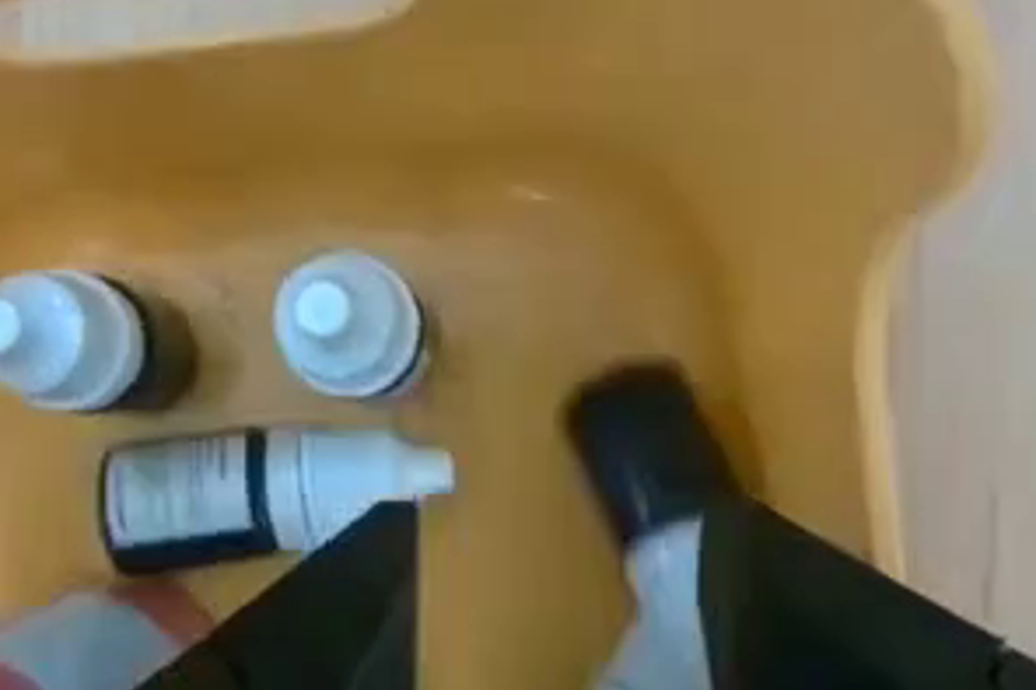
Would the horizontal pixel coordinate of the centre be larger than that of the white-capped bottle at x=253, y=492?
yes
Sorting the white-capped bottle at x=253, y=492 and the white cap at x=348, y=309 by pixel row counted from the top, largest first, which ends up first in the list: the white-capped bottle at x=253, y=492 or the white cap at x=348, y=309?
the white-capped bottle
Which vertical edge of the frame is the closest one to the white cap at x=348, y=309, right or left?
left
